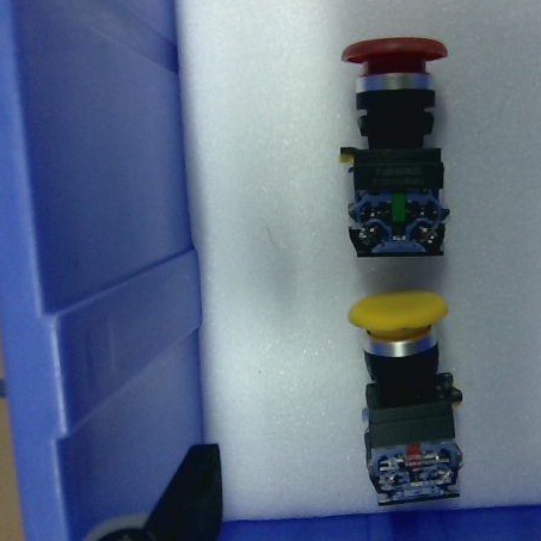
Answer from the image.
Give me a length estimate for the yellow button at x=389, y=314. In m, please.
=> 0.038 meters
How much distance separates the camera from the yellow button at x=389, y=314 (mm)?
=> 211 millimeters
